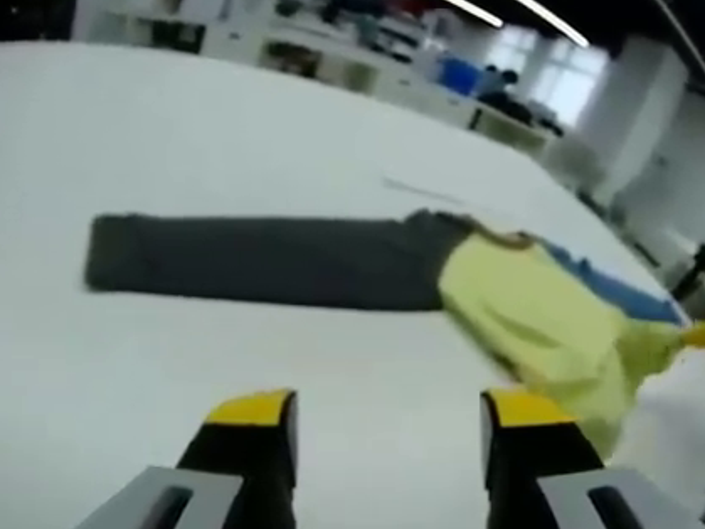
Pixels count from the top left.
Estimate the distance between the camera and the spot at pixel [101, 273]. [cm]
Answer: About 21.9 cm.
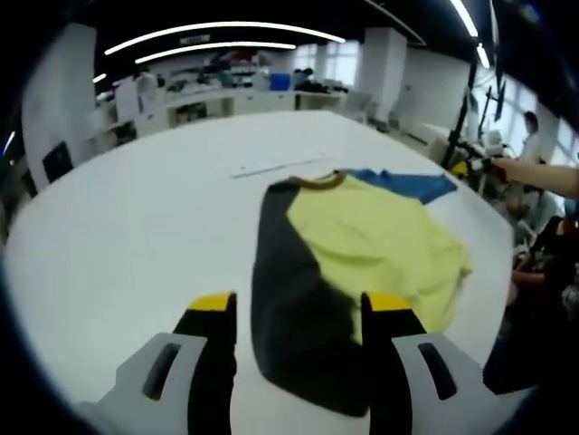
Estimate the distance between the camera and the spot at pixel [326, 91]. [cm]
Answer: About 233.8 cm.
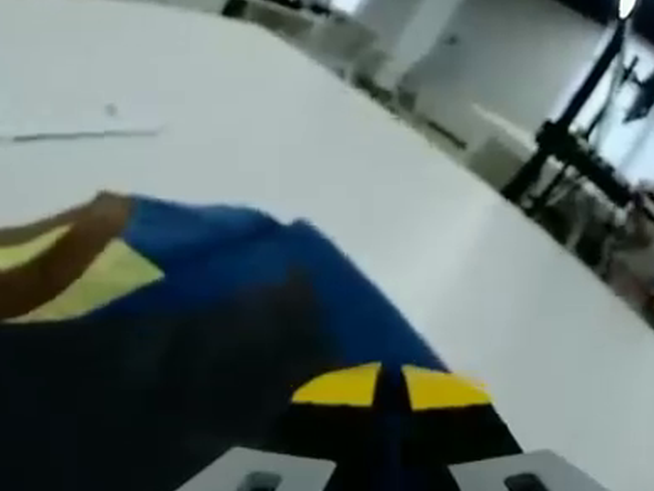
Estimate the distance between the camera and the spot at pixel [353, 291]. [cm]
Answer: About 16.8 cm.
